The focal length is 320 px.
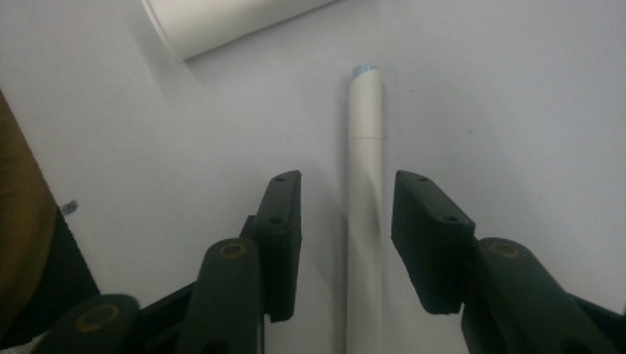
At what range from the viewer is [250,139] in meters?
0.126

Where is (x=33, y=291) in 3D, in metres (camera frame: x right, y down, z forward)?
(-0.101, 0.042, 0.115)

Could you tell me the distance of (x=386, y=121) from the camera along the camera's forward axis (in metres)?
0.131

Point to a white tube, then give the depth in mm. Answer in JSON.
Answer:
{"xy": [222, 18], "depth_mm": 106}

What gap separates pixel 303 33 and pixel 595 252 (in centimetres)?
15.5

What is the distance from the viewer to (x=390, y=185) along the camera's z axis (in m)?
0.130

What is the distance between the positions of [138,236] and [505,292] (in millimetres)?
120

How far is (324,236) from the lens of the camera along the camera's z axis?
0.127m

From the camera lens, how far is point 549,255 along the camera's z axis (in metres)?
0.135

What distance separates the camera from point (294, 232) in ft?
0.257

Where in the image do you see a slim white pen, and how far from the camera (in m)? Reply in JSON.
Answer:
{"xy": [365, 192], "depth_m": 0.122}

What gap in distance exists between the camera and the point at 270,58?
5.03 inches

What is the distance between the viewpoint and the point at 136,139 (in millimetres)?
123

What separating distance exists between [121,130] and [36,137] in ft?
0.101

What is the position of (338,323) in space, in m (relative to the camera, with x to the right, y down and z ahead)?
(0.010, 0.058, 0.127)

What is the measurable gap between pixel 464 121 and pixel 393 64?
0.038 meters
